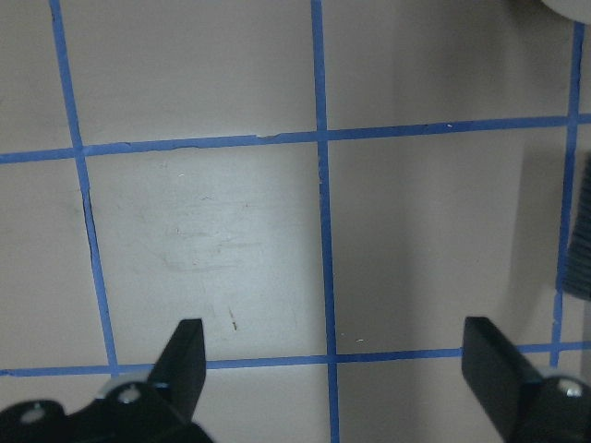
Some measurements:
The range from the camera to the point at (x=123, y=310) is 17.9 inches.
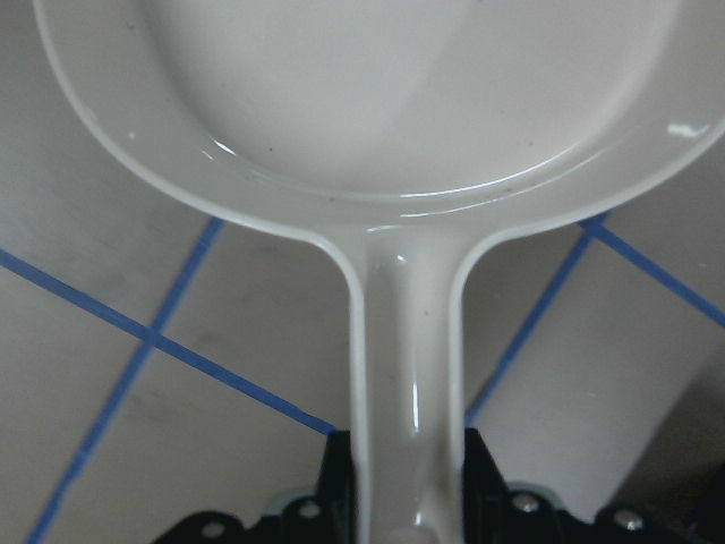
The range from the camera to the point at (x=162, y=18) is 7.6 inches.
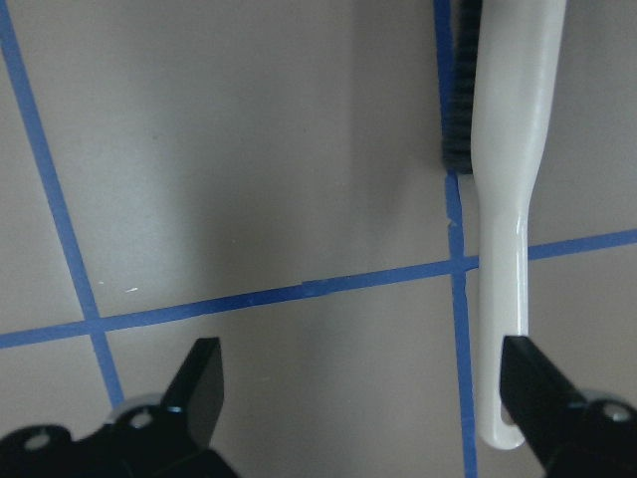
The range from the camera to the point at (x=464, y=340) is 12.7 inches.
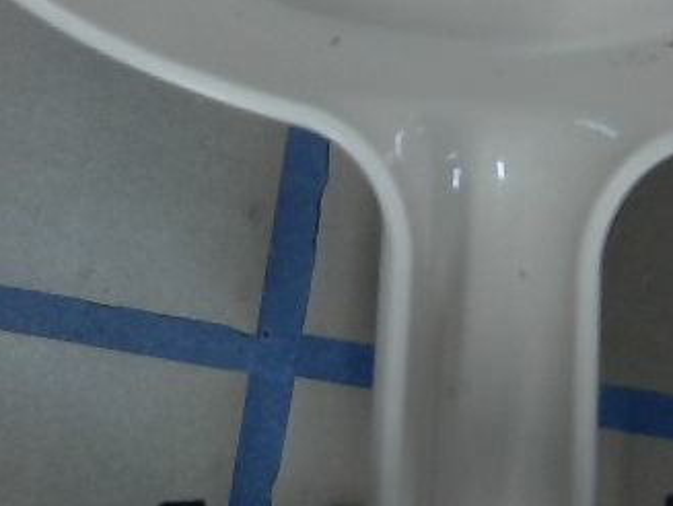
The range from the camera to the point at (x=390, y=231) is 4.9 inches.
